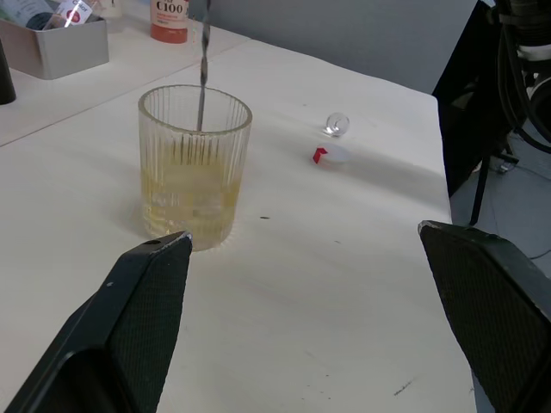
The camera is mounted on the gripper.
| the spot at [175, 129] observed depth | 19cm |
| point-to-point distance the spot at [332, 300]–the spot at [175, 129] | 15cm |
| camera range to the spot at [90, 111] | 37cm |
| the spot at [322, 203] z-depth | 32cm |
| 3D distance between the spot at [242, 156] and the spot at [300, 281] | 10cm |
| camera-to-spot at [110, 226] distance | 25cm |
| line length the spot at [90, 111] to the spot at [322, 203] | 27cm |
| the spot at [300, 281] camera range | 24cm |
